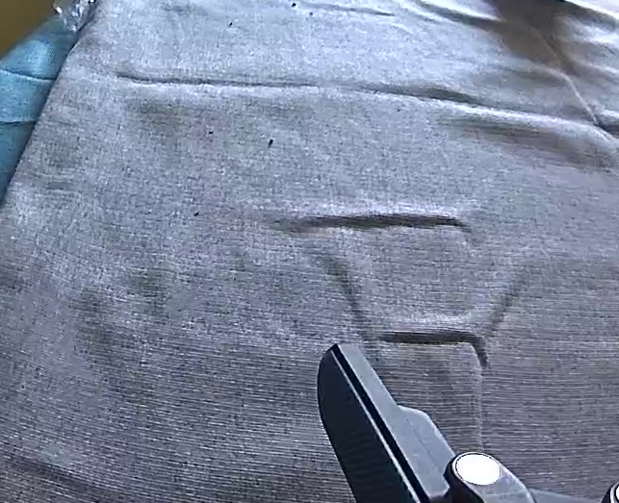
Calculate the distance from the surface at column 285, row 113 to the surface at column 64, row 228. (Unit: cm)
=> 15.3 centimetres
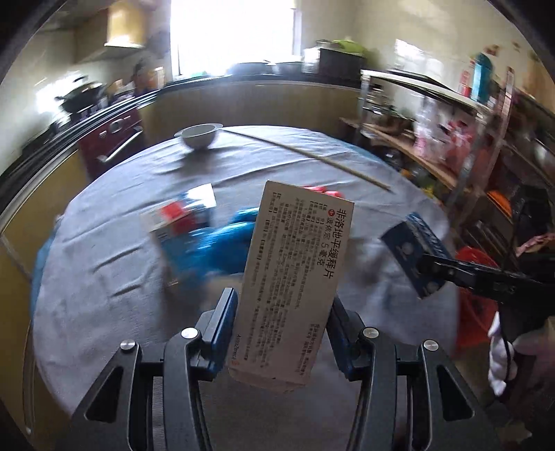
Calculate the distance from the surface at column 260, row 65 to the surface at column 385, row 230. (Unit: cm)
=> 159.8 centimetres
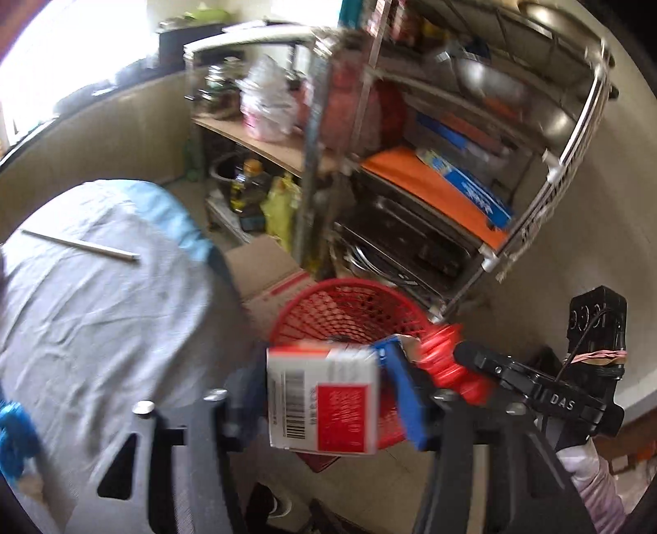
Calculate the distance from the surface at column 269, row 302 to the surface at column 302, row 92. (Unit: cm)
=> 48.3 centimetres
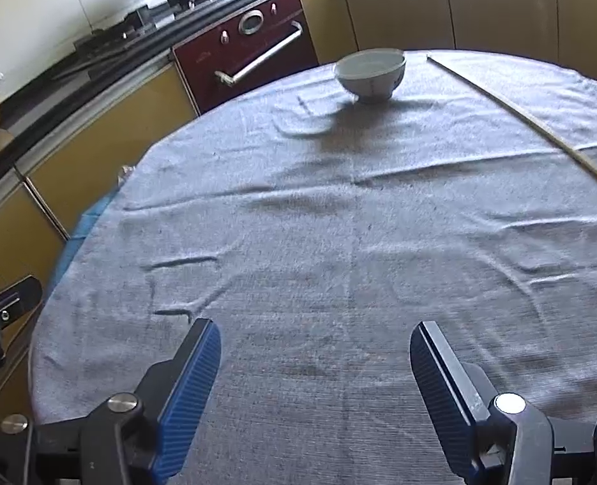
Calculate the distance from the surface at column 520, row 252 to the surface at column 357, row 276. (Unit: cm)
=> 14.9 centimetres
